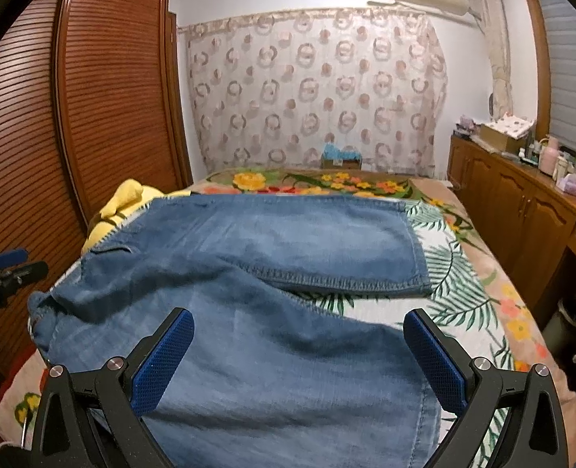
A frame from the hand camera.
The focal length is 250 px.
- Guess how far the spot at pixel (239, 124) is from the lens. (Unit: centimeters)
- 206.4 centimeters
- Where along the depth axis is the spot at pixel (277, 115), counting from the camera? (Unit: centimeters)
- 198.6 centimeters
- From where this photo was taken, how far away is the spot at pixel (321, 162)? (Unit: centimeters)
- 199.1 centimeters
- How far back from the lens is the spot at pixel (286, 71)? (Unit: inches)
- 70.7 inches
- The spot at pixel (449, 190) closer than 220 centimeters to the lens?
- yes
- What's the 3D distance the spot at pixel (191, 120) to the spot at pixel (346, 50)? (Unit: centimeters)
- 147.2 centimeters
